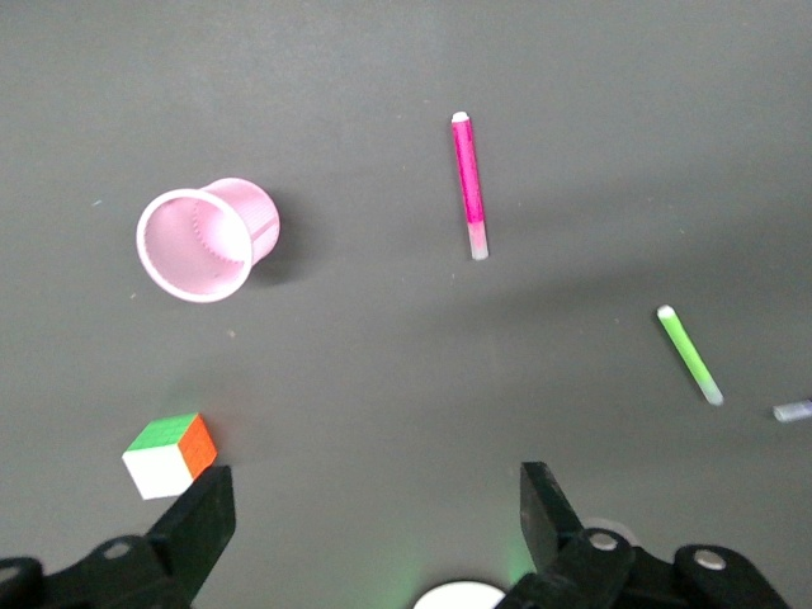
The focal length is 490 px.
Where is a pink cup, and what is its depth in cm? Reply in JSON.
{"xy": [202, 240], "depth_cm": 46.5}
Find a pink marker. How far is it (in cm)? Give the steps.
Location: (467, 185)
Endpoints: (459, 111), (480, 258)
Size in pixels = √((480 − 459)² + (258 − 111)²) = 148 px
True size ≈ 13.4 cm
Depth = focal length × true size / size in pixels = 490 × 13.4 / 148 = 44.4 cm
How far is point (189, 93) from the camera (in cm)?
42.8
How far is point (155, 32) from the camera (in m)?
0.410
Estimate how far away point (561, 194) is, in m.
0.455
